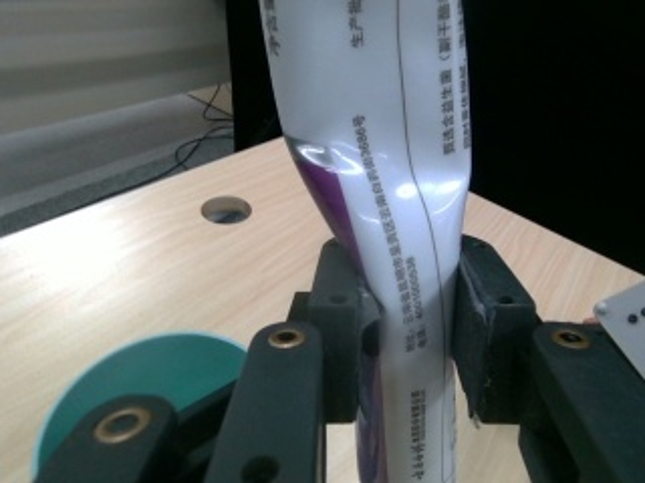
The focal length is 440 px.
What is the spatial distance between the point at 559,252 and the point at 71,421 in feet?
1.530

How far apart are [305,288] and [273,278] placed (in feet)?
0.098

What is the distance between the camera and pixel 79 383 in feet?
0.598

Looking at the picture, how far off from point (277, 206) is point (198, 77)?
4.609 feet

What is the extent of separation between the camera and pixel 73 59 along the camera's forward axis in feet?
4.284

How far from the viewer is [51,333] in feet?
1.046

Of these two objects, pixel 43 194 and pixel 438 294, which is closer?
pixel 438 294

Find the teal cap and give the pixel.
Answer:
(138, 387)

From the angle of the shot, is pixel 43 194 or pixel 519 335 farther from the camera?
pixel 43 194

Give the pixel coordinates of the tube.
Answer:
[410,151]

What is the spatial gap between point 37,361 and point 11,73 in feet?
3.960

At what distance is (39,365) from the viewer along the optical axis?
0.299 meters

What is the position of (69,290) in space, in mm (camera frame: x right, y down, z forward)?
(-191, 38, 350)

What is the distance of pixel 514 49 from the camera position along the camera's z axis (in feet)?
2.253

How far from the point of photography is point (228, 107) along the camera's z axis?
6.774 feet

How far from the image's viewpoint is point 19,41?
1.183 meters

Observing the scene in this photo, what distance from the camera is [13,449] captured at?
258 mm

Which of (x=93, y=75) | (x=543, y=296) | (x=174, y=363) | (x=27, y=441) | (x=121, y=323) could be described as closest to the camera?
(x=174, y=363)

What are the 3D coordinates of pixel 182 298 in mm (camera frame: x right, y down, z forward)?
(-109, 45, 356)
